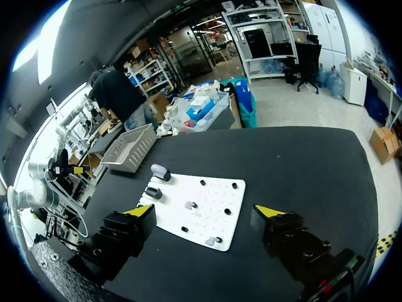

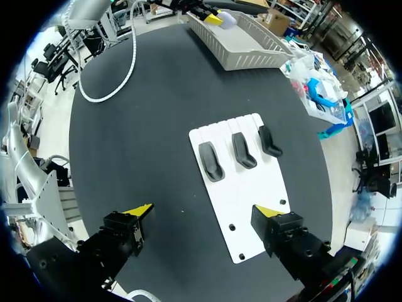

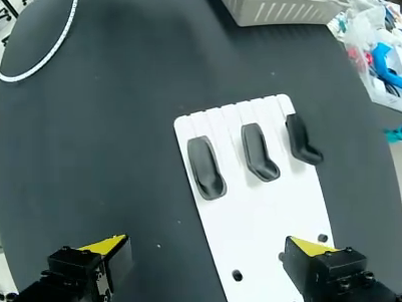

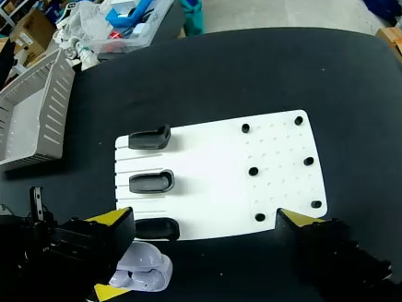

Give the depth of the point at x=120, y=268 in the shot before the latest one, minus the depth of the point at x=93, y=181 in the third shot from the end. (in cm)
-15 centimeters

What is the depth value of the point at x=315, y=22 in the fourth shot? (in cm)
122 centimeters

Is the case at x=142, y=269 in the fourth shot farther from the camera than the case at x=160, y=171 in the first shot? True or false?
False

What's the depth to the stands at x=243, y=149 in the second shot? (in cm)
22 centimeters

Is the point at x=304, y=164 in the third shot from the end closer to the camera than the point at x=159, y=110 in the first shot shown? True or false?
True

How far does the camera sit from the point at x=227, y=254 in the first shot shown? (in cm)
20 centimeters

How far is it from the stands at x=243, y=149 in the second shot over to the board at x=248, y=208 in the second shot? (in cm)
11 centimeters

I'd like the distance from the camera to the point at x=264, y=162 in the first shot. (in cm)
30 centimeters

